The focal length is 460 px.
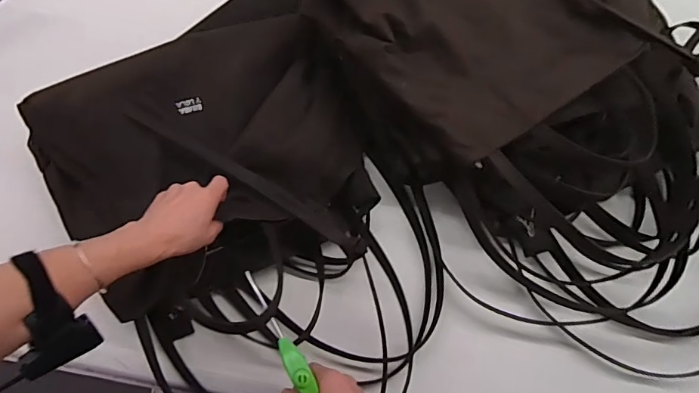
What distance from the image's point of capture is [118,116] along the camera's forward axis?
54.9 cm

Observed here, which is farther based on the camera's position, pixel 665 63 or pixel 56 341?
pixel 665 63

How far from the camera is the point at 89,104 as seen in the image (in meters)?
0.539

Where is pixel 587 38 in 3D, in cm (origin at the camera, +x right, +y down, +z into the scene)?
(28.8, -19.2, 61.4)

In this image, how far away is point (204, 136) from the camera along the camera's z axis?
23.69 inches

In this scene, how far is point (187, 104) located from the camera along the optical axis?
23.36 inches

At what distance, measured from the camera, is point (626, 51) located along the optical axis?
614 millimetres

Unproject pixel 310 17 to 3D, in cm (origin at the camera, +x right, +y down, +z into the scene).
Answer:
(-5.0, -22.1, 57.8)

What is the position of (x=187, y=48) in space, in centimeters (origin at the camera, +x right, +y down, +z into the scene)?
(-21.4, -19.4, 59.5)

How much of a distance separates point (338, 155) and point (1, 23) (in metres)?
0.574

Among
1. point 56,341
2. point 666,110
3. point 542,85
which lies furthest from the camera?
point 666,110

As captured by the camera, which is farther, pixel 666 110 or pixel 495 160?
pixel 666 110

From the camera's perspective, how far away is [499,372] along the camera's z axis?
2.020ft

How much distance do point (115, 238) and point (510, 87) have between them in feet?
1.569

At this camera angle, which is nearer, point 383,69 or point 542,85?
point 383,69

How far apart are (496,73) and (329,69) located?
0.692 ft

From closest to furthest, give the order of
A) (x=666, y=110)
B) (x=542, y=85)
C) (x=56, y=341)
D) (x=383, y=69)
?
(x=56, y=341)
(x=383, y=69)
(x=542, y=85)
(x=666, y=110)

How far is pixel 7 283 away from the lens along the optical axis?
0.336 metres

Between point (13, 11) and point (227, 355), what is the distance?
2.036 feet

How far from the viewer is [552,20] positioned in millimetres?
616

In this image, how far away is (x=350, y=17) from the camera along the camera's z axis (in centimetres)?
54.2

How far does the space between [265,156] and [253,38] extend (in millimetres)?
167

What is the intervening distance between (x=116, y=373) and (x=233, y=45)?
44.6 cm
